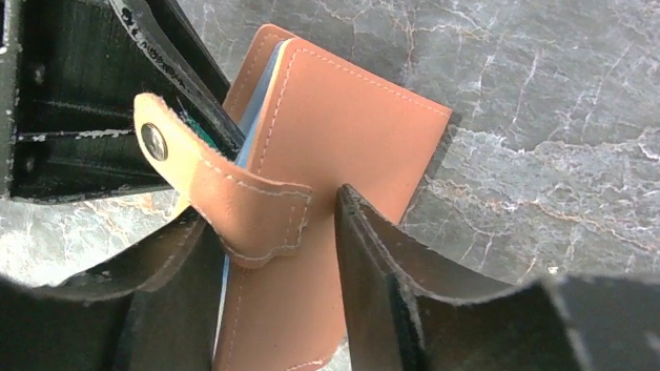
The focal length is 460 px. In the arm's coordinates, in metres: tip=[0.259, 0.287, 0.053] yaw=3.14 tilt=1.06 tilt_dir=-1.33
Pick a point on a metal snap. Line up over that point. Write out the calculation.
Metal snap: at (149, 135)
Where the gripper would land: (326, 194)
Offset right in the image ≈ -0.014 m
Offset up in the image ≈ 0.014 m
Image right, in the arm's axes = (cos(yaw), sin(yaw)) = (cos(3.14), sin(3.14)) = (-1.000, 0.002)
Image up, in the arm's axes = (-sin(yaw), cos(yaw)) = (-0.002, -1.000)
Move = offset right · image right + offset up · image up = -0.014 · (-1.000, 0.002) + 0.014 · (-0.002, -1.000) = (0.014, -0.014) m
Target = tip + move = (0.259, 0.287) + (0.014, -0.014) = (0.273, 0.273) m
Distance to move = √(0.014² + (-0.014)²) = 0.01980 m
Lined up before moving (within 0.02 m)? 0.01980 < 0.02, so yes
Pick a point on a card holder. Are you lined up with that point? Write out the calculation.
Card holder: at (348, 129)
Where the gripper would land: (326, 194)
Offset right in the image ≈ 0.024 m
Offset up in the image ≈ 0.020 m
Image right, in the arm's axes = (cos(yaw), sin(yaw)) = (cos(3.14), sin(3.14)) = (-1.000, 0.002)
Image up, in the arm's axes = (-sin(yaw), cos(yaw)) = (-0.002, -1.000)
Move = offset right · image right + offset up · image up = 0.024 · (-1.000, 0.002) + 0.020 · (-0.002, -1.000) = (-0.024, -0.020) m
Target = tip + move = (0.259, 0.287) + (-0.024, -0.020) = (0.235, 0.267) m
Distance to move = √((-0.024)² + (-0.020)²) = 0.031 m
Lined up (within 0.02 m)? 0.031 ≥ 0.02, so no
